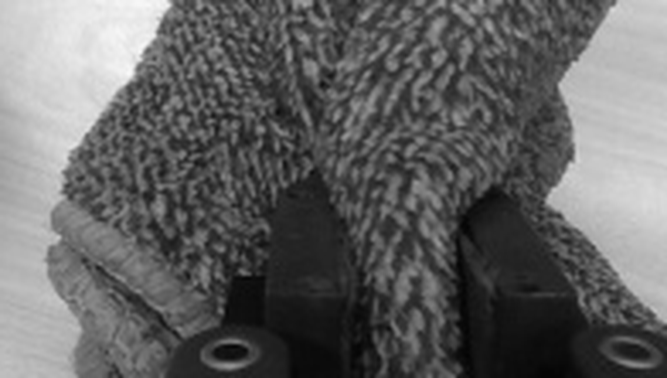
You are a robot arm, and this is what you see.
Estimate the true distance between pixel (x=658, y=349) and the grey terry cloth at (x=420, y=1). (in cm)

5cm.

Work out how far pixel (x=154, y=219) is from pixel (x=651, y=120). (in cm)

14cm.

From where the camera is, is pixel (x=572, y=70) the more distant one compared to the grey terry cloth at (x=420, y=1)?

Yes.

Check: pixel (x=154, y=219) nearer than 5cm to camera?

No.

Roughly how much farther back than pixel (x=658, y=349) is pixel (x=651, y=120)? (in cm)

12cm.

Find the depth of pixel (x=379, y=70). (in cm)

9cm.

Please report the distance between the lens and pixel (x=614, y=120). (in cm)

19cm.

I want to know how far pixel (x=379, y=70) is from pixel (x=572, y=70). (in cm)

12cm.

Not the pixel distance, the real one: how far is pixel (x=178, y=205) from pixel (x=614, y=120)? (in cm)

13cm.

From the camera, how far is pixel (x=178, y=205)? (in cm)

10cm.

